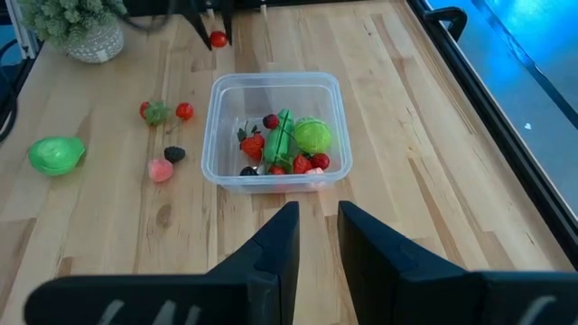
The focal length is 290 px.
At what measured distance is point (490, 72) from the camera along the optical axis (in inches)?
75.87

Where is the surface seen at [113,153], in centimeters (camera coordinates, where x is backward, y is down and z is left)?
(-41.1, -1.5, 25.7)

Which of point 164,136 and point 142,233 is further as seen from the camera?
point 164,136

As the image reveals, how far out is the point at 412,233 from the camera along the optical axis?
35.5 centimetres

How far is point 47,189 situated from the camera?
1.247ft

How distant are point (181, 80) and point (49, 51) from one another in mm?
265

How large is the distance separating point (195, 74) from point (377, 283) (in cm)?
50.5

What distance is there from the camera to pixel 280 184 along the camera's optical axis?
13.18 inches

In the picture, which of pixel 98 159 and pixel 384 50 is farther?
pixel 384 50

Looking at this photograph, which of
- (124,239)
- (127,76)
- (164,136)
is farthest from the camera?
(127,76)

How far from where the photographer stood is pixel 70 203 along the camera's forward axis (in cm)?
37.0

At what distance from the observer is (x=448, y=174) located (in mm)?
400

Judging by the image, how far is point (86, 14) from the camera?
434mm

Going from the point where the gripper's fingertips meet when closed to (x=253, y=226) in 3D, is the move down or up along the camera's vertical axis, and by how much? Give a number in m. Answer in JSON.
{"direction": "down", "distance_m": 0.058}

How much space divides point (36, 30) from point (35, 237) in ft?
1.017

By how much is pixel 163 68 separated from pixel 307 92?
268 mm

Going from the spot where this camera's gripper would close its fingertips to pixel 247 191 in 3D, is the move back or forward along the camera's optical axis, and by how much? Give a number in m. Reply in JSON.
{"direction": "forward", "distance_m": 0.261}

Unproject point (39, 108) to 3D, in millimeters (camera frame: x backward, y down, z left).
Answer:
(-454, -86, 401)

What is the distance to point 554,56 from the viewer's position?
1.984 metres

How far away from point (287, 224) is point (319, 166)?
30.4cm

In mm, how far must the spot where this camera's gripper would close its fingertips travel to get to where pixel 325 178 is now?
227

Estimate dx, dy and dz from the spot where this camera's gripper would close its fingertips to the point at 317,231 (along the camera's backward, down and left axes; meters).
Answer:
(-0.245, 0.064, -0.017)

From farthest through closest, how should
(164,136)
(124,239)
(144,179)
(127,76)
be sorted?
(127,76) > (164,136) > (144,179) > (124,239)

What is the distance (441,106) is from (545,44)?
2.326 meters

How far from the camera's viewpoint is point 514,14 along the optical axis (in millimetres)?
2232

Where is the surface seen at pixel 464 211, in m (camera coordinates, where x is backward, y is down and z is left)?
(-0.371, 0.061, -0.217)
